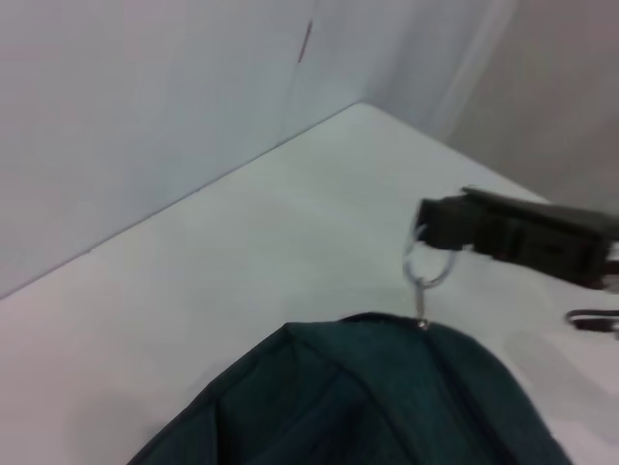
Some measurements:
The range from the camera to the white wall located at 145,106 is 425 mm.
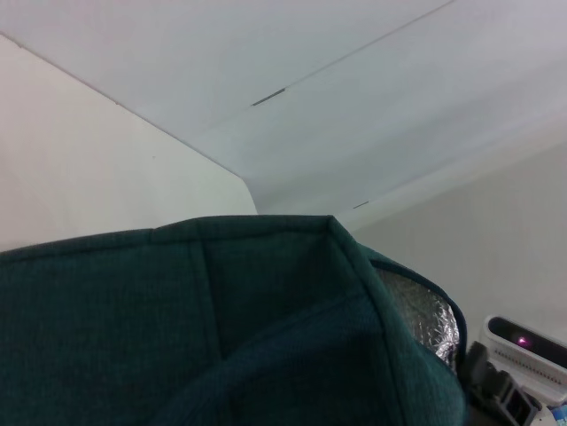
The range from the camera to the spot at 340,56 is 590 mm.
